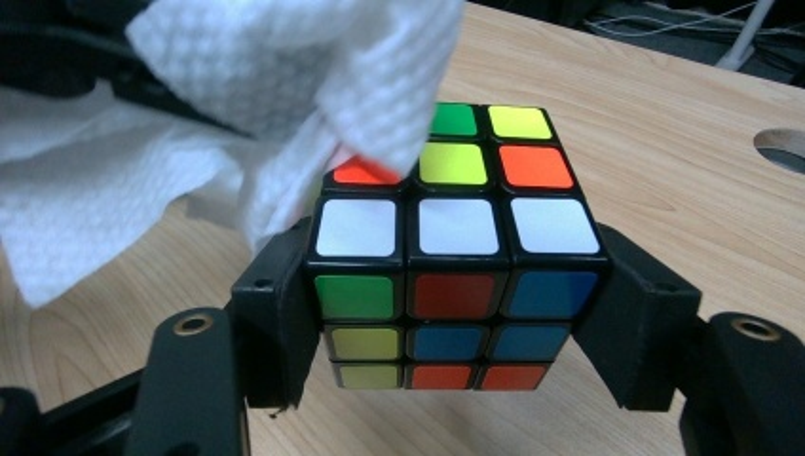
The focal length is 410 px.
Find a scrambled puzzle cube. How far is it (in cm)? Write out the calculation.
Position in the image: (456, 263)
Edges: (310, 244), (602, 248)
Size in pixels = sqrt((602 - 310)**2 + (248 - 244)**2) = 292 px
Real size ~ 5.4 cm
Distance = focal length * real size / size in pixels = 410 * 5.4 / 292 = 7.6 cm
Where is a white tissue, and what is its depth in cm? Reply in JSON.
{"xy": [314, 73], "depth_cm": 7.3}
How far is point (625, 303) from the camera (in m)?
0.073
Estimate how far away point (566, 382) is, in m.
0.180
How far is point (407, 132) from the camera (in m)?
0.079
